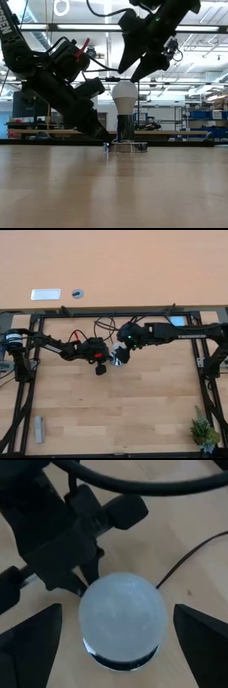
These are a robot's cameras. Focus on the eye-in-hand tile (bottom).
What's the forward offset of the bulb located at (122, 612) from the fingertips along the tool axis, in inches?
Roughly 0.7 inches

